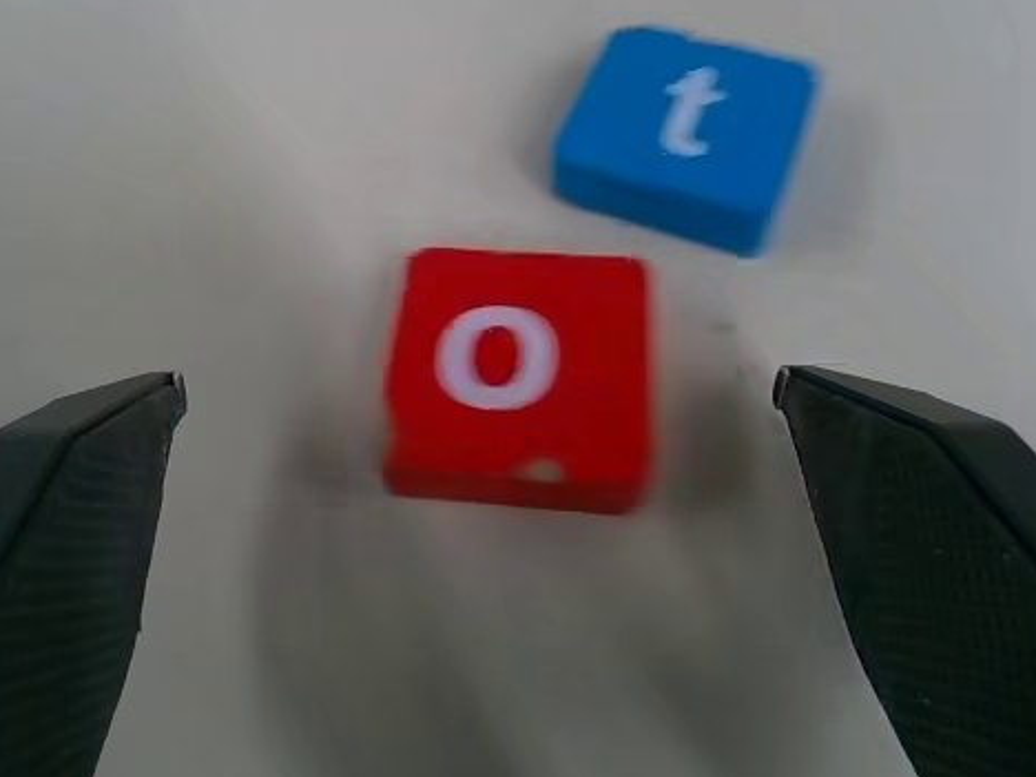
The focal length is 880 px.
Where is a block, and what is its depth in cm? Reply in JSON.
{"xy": [519, 375], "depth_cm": 10.6}
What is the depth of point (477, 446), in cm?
10.3
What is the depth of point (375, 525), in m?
0.111
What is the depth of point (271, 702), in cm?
10.1
